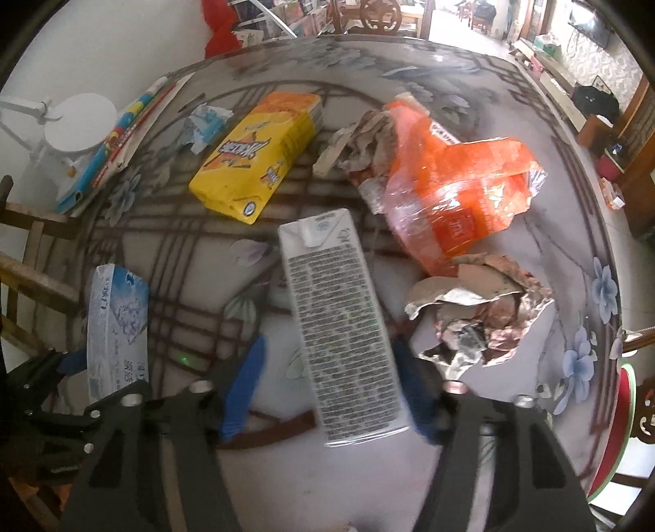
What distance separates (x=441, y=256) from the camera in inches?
5.82

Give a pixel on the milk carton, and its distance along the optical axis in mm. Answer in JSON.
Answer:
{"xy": [339, 323], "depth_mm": 107}

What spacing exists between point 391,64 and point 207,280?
37.7 centimetres

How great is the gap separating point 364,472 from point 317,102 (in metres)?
0.291

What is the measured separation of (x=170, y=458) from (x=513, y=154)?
32.3cm

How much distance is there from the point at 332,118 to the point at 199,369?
0.857 ft

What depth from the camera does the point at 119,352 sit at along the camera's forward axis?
13.6 centimetres

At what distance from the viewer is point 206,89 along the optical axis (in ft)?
1.006

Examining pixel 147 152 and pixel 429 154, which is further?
pixel 147 152

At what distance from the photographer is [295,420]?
0.467 ft

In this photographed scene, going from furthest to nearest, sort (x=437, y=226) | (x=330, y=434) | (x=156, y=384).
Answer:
(x=156, y=384) > (x=437, y=226) > (x=330, y=434)

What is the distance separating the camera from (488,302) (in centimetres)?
10.1

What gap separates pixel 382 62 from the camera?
26.8cm

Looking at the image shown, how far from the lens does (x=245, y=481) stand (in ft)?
0.423

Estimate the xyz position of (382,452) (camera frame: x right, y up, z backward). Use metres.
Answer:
(0.035, -0.112, -0.128)

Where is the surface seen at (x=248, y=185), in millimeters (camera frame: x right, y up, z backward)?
(-56, 64, -164)

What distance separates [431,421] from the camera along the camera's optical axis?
0.065 metres

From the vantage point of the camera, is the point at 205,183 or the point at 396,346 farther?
the point at 205,183
